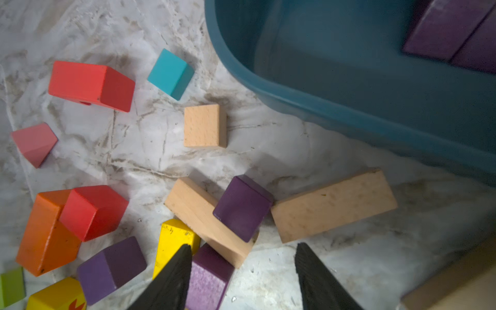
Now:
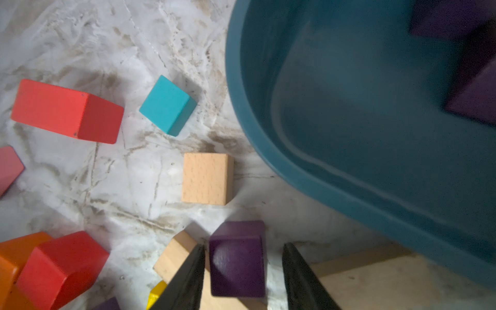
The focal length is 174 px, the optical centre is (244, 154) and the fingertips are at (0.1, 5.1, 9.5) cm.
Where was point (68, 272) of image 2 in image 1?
[98, 207]
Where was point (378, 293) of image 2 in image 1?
[346, 204]
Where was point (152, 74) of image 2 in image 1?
[157, 51]
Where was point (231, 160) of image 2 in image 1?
[223, 112]
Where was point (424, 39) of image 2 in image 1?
out of view
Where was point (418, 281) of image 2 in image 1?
[378, 192]
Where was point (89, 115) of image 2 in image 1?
[108, 83]
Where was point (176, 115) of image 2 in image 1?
[177, 79]
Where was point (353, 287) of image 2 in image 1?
[325, 202]
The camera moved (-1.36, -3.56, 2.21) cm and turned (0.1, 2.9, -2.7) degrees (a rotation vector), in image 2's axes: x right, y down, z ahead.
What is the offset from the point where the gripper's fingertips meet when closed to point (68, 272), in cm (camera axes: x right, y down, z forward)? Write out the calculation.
Match in image 1: (98, 207)
Lens distortion: small
Without the rotation = (98, 207) rotated by (-0.1, -2.9, 2.7) degrees = (80, 202)
Parallax in y = 202 - 272 = -70 px
Pixels from centre = 202 - 154 = 48 px
Depth = (focal length · move down - pixels from centre · move ahead) / parallax = (174 · (-3.56) - 48 · 2.21) / (-70) = (-619.44 - 106.08) / (-70) = -725.52 / (-70) = 10.4 cm
Right of the camera ≈ -10.6 cm
Down from the camera ≈ 6.6 cm
Offset = (right, down, depth) - fingertips = (-10.6, 6.6, 10.4) - (0.1, 5.1, 9.5) = (-10.7, 1.5, 0.9) cm
Would the fingertips close on that exact spot? no
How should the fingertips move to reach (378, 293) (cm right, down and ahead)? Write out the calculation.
Match in image 1: (346, 204)
Lens distortion: small
Without the rotation = (346, 204) rotated by (-0.1, -2.9, 2.7) degrees = (332, 207)
Parallax in y = 207 - 293 = -86 px
Pixels from centre = 207 - 154 = 53 px
Depth = (focal length · move down - pixels from centre · move ahead) / parallax = (174 · (-3.56) - 53 · 2.21) / (-86) = (-619.44 - 117.13) / (-86) = -736.57 / (-86) = 8.6 cm
Right of the camera ≈ 6.6 cm
Down from the camera ≈ 6.4 cm
Offset = (right, down, depth) - fingertips = (6.6, 6.4, 8.6) - (0.1, 5.1, 9.5) = (6.5, 1.3, -0.9) cm
Would the fingertips close on that exact spot? no
